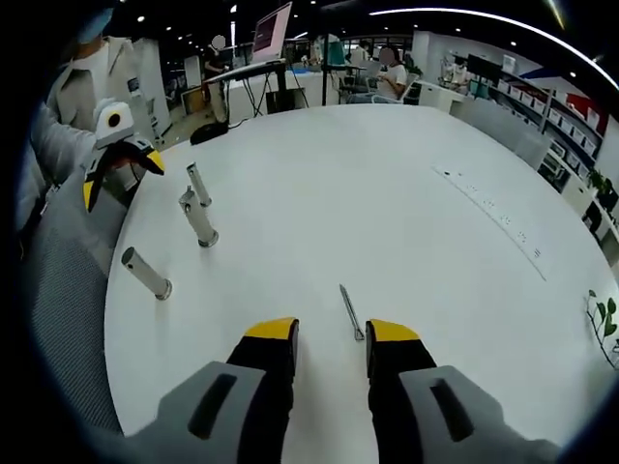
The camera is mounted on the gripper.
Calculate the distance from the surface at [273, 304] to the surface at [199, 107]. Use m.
5.429
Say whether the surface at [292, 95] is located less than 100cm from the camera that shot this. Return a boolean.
false
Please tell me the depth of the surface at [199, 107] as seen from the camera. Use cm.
357.6
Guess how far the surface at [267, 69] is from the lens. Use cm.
52.0
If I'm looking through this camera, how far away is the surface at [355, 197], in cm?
26.5
